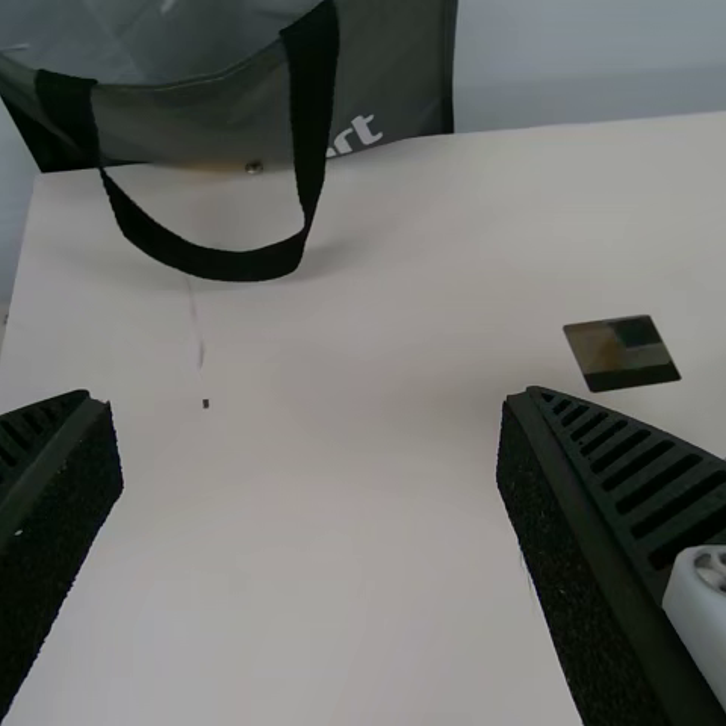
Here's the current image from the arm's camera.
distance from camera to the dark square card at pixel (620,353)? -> About 0.378 m.
